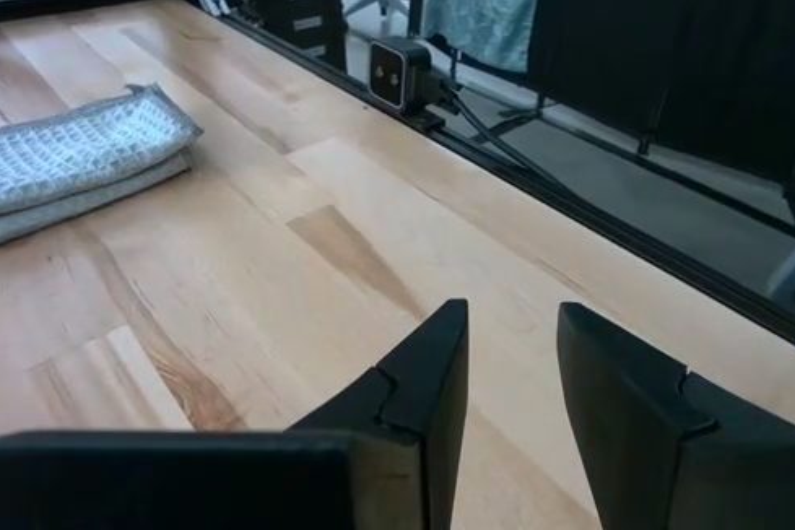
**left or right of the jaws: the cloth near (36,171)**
Left, judging by the image.

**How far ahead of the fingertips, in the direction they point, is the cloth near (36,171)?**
Still 23.2 cm.

